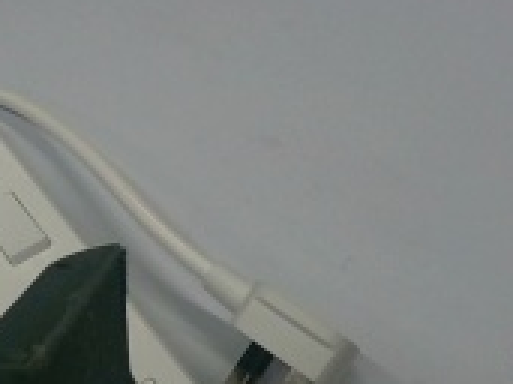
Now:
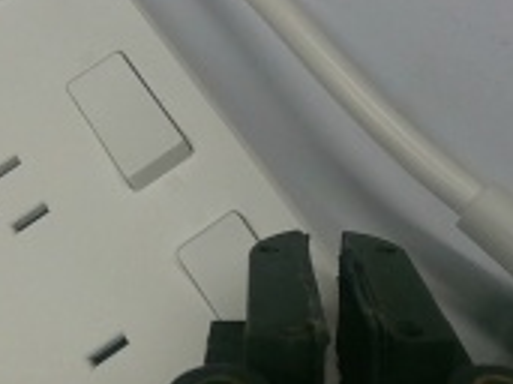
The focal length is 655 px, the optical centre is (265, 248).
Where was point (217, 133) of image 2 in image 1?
[66, 235]
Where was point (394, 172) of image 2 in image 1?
[179, 270]
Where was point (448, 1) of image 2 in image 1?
[217, 178]
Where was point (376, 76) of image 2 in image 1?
[172, 217]
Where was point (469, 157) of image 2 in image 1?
[224, 262]
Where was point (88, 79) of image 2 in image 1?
out of view
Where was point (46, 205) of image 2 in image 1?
out of view
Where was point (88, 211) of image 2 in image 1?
out of view
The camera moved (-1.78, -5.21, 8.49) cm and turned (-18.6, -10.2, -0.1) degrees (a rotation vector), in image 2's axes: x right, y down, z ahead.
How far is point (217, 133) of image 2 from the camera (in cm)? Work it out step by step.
In image 1: (66, 235)
Lens distortion: small
Corrected for the turn = (66, 235) rotated by (18.6, 10.2, 0.1) degrees = (181, 17)
Disparity in y = 17 − 133 = -116 px
Pixels from centre = 17 − 248 = -231 px
Depth = (focal length × move down − pixels from centre × move ahead) ÷ disparity = (655 × (-5.21) − (-231) × 8.49) ÷ (-116) = (-3412.55 − (-1961.19)) ÷ (-116) = -1451.36 ÷ (-116) = 12.5 cm
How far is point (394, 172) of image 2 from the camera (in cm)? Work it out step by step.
In image 1: (179, 270)
Lens distortion: small
Corrected for the turn = (179, 270) rotated by (18.6, 10.2, 0.1) degrees = (296, 52)
Disparity in y = 52 − 172 = -120 px
Pixels from centre = 52 − 248 = -196 px
Depth = (focal length × move down − pixels from centre × move ahead) ÷ disparity = (655 × (-5.21) − (-196) × 8.49) ÷ (-120) = (-3412.55 − (-1664.04)) ÷ (-120) = -1748.51 ÷ (-120) = 14.6 cm
